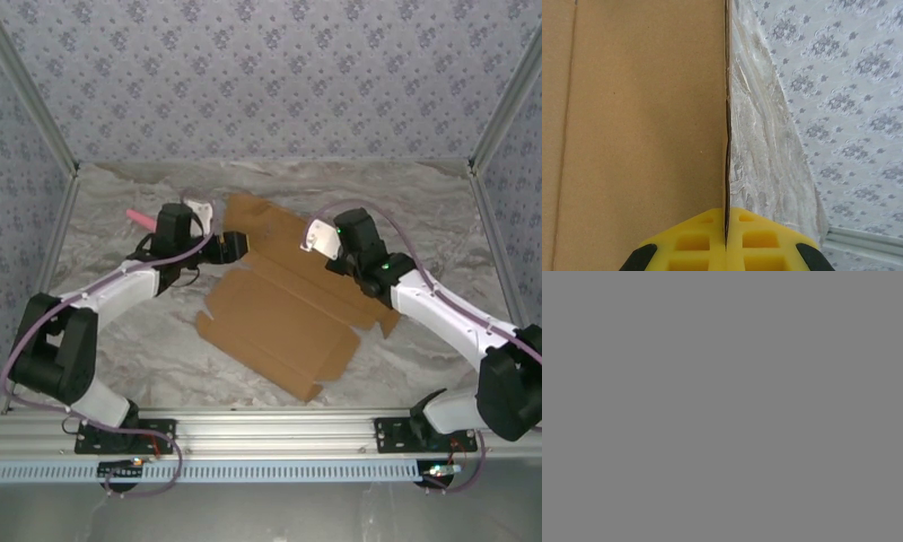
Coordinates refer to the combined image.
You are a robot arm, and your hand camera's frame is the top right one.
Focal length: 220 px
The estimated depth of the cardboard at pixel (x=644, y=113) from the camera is 6.2 inches.
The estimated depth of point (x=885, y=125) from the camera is 16.2 inches.
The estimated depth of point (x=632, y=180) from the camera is 6.1 inches.
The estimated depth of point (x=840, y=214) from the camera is 22.6 inches.
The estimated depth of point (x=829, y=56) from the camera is 16.2 inches.
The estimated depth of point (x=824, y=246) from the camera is 23.7 inches.
